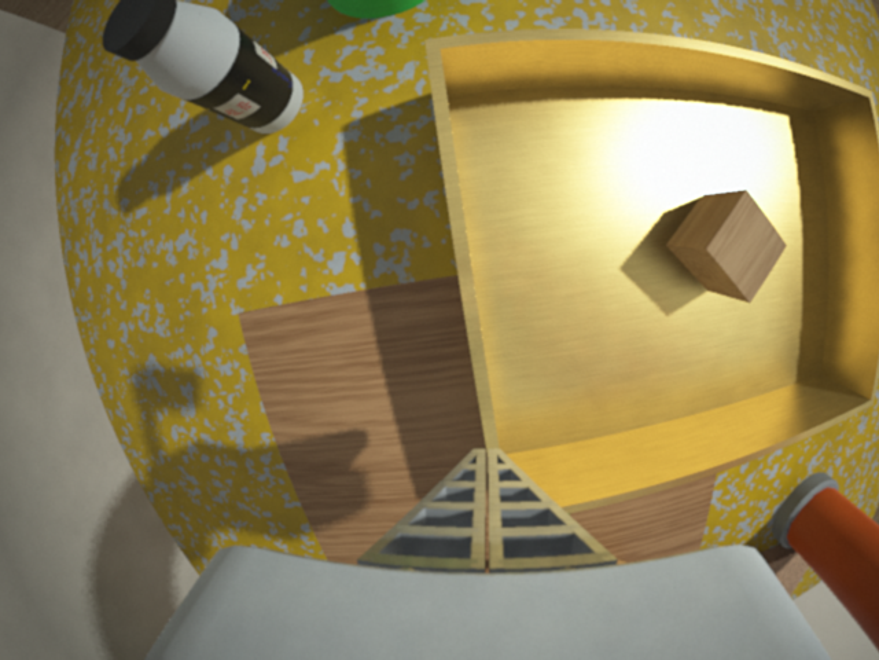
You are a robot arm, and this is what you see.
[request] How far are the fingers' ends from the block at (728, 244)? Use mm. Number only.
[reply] 162
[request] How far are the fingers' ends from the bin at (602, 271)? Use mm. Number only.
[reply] 132
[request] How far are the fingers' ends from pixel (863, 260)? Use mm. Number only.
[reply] 301
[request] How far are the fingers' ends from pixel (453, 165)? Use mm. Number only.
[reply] 117
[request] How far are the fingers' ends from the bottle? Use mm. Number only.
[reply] 200
